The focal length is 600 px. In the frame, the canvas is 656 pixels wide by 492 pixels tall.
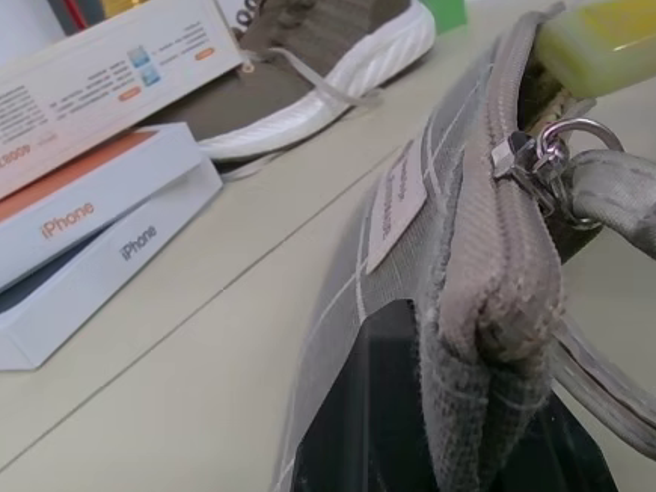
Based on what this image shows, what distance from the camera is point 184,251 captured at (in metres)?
0.34

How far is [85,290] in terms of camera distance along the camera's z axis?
1.002 ft

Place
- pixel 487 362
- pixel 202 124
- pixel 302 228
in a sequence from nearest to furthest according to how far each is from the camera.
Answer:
pixel 487 362 < pixel 302 228 < pixel 202 124

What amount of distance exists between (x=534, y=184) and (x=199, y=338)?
0.671 ft

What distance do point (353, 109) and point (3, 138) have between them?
23.9 cm

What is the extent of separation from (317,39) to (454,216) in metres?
0.41

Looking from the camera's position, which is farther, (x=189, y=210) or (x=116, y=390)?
(x=189, y=210)

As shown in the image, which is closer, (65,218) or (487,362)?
(487,362)

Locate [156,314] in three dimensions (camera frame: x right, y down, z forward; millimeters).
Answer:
(-80, 32, 285)

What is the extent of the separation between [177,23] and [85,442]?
28.1 cm

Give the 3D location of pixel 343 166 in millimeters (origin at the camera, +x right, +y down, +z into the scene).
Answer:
(10, -49, 370)

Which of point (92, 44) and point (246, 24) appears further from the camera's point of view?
point (246, 24)

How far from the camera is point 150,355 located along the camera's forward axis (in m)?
0.26

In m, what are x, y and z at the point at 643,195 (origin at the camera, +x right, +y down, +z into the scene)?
(0.033, -0.005, 0.060)

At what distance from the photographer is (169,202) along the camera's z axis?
35.9 cm

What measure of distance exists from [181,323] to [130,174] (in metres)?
0.11

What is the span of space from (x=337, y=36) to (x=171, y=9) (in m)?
0.12

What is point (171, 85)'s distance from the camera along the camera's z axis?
398 mm

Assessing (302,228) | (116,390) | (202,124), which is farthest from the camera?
(202,124)

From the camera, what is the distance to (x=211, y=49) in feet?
1.35

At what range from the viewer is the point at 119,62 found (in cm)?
38.0

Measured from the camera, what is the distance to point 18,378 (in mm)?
279

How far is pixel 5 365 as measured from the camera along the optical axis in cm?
28.5
